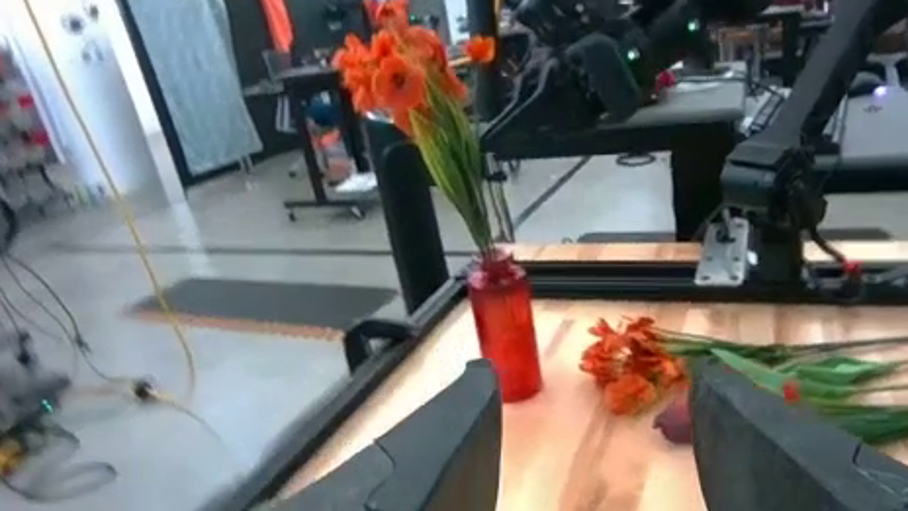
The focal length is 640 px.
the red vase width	4.7 centimetres
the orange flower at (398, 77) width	3.2 centimetres
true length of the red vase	12.9 centimetres
